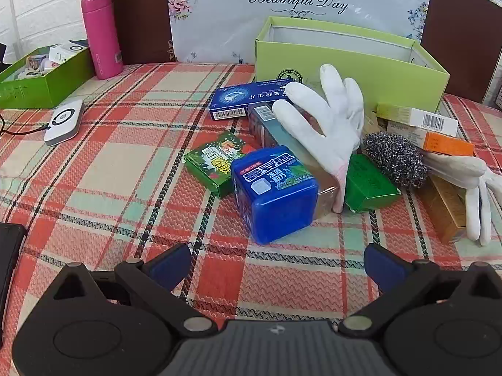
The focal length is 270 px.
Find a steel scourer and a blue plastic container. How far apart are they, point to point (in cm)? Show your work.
Steel scourer: pixel (397, 158), depth ~ 24.6 cm
Blue plastic container: pixel (277, 195), depth ~ 19.2 cm
Difference in the image plane ~ 12.2 cm
Depth difference = 24.6 - 19.2 = 5.4 cm
Straight-line distance = sqrt(difference in the image plane**2 + depth difference**2) = sqrt(12.2**2 + 5.4**2) = 13.3 cm
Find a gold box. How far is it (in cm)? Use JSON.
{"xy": [444, 213], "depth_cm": 22.7}
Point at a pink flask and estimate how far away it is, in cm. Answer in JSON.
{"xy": [100, 31], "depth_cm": 38.4}
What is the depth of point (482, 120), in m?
0.41
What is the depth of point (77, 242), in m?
0.20
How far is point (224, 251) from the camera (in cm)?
21.5
